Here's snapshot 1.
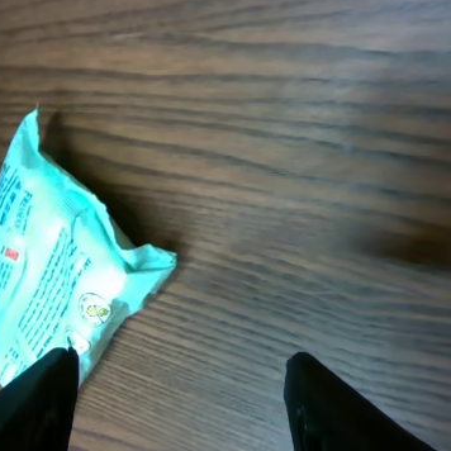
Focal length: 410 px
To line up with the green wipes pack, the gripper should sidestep left.
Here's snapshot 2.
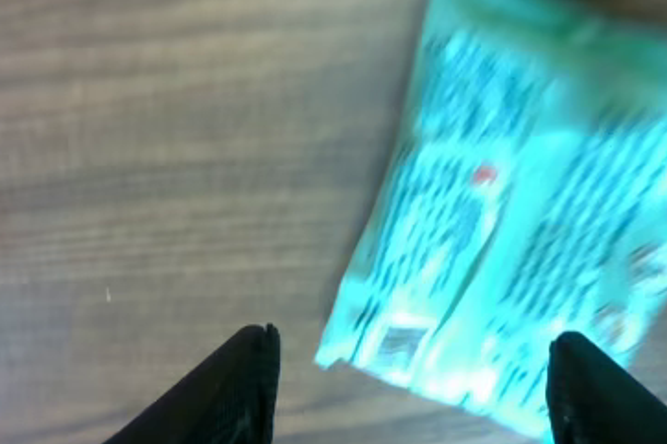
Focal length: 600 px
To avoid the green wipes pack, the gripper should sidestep left.
